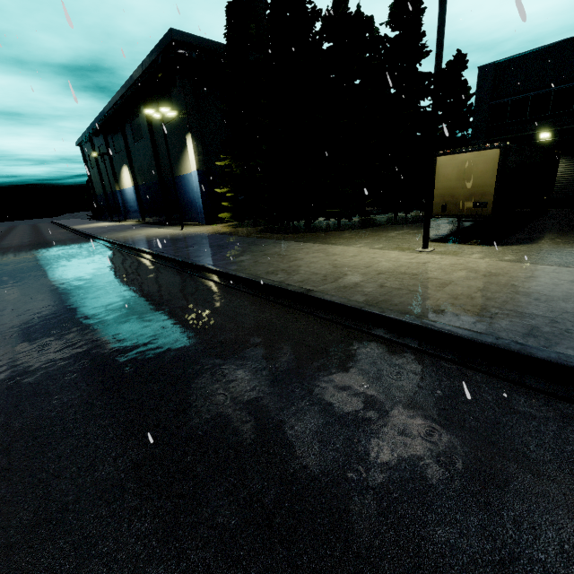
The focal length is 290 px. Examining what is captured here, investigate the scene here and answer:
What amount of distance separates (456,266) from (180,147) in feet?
97.5

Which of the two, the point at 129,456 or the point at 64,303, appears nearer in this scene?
the point at 129,456

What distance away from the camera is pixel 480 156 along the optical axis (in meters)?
10.4

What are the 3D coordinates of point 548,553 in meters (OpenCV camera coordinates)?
(1.92, 1.96, 2.11)

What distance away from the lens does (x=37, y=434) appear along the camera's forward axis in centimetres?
366

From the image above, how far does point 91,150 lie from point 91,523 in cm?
7106

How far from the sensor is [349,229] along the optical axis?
18.5 m

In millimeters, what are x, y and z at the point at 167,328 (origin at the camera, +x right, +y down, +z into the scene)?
(-2676, 932, 6414)

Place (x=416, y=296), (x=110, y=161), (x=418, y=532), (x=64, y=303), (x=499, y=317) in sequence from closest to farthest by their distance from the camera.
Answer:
(x=418, y=532) → (x=499, y=317) → (x=416, y=296) → (x=64, y=303) → (x=110, y=161)

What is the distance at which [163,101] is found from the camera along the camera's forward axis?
29.7m

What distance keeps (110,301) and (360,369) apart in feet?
25.1

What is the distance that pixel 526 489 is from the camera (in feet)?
8.38

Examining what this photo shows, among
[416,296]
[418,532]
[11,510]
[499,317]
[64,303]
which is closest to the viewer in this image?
[418,532]

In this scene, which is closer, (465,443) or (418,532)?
(418,532)

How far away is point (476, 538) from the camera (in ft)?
7.33

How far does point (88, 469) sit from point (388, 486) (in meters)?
3.13

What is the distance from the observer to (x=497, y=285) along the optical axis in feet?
21.6

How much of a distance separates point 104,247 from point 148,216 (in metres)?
24.0

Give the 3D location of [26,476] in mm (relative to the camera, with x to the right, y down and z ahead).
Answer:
(-2801, 2040, 3086)

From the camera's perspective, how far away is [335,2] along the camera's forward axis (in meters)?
17.0

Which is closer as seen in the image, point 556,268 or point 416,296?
point 416,296

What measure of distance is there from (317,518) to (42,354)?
611 centimetres

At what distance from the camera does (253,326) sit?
6191 millimetres
